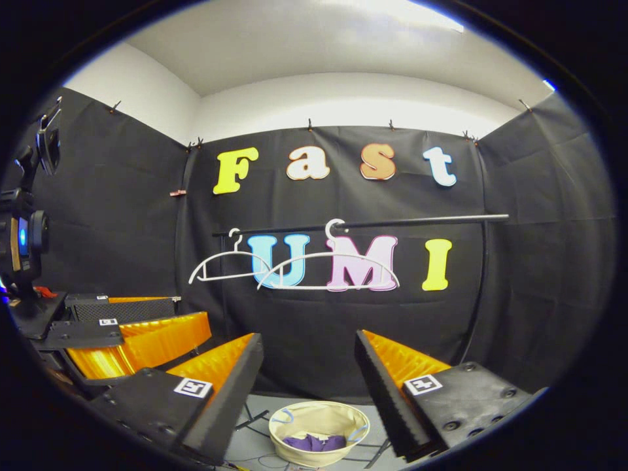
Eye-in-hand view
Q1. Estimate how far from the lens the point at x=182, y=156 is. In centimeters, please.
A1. 109.4 centimetres

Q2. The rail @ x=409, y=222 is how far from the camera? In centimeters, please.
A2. 44.0 centimetres

